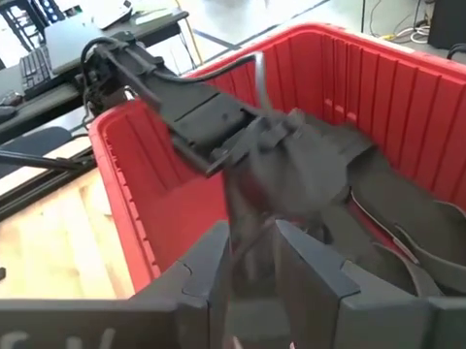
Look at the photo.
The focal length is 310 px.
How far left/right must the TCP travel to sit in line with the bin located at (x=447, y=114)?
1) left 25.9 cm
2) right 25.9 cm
2
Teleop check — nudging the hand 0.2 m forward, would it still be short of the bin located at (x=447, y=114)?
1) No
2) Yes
2
